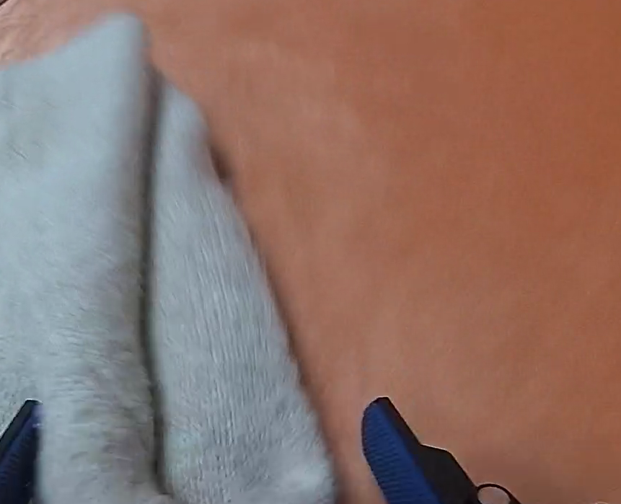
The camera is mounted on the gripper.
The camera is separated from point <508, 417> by 3.9in.
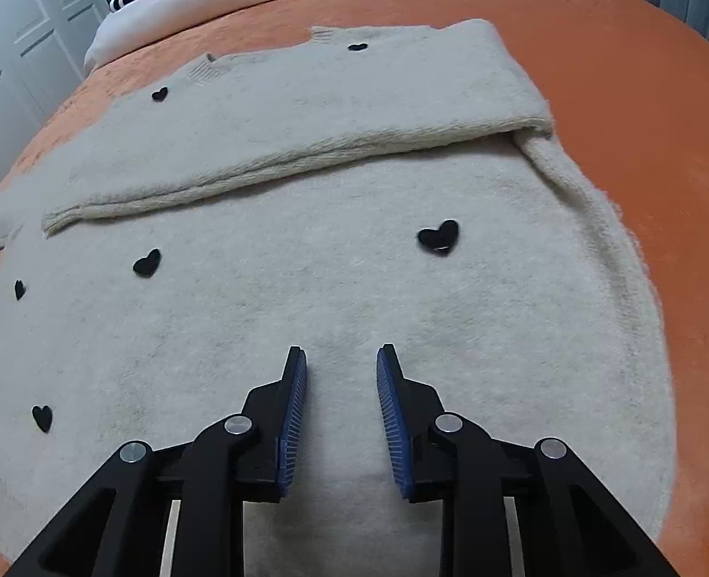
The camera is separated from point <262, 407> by 3.5in.
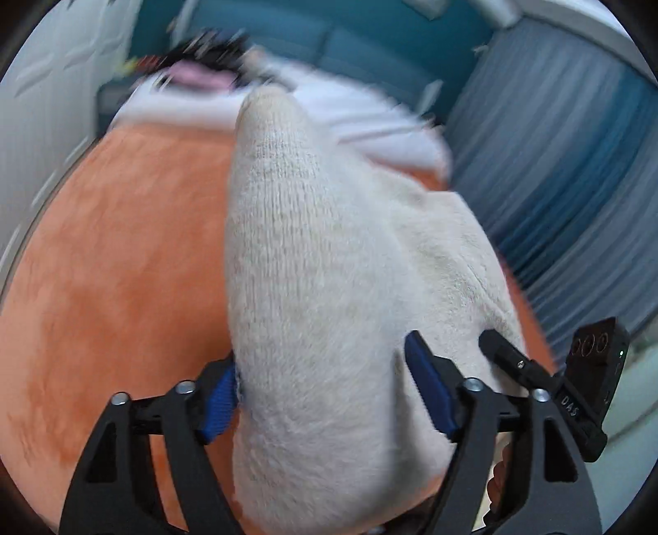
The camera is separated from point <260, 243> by 4.2in.
